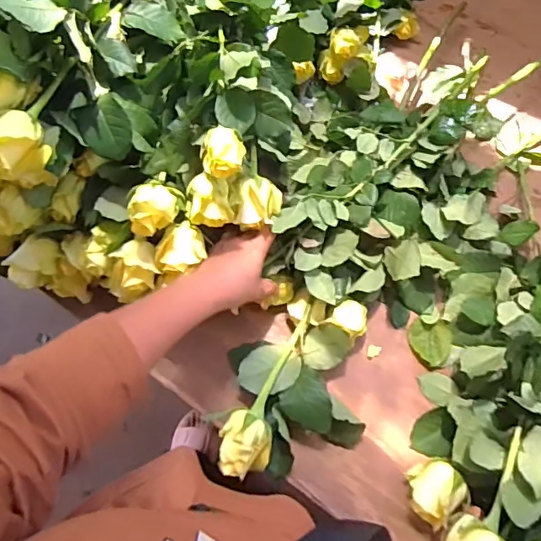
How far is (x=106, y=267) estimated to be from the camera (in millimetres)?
499

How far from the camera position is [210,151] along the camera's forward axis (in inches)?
16.72

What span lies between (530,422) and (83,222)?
17.93 inches

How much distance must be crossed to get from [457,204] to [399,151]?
0.098 metres

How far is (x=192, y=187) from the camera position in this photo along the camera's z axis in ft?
1.524

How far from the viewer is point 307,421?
1.698 feet

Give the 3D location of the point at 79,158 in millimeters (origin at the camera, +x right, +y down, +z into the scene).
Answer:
(-204, -123, 506)

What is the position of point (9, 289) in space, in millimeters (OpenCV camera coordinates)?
(-739, 35, 1414)

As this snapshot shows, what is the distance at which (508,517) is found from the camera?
1.422ft

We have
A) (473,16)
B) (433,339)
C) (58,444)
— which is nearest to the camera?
(58,444)

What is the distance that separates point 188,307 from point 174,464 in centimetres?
15.1

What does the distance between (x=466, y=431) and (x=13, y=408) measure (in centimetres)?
38.7

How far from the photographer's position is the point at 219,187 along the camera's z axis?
45.5 cm

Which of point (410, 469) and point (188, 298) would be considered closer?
point (188, 298)

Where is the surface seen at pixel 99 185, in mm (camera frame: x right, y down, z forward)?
(-178, -93, 499)

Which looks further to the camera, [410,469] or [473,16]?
[473,16]

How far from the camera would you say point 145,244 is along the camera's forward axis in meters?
0.494

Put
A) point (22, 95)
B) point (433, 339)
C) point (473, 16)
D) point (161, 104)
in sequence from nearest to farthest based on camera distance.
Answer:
point (22, 95) < point (161, 104) < point (433, 339) < point (473, 16)

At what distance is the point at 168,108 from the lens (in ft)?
1.652

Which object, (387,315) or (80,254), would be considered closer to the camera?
(80,254)

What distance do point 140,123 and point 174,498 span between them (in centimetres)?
34.1

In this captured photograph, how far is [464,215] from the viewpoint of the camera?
57.7 centimetres

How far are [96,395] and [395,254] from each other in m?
0.330
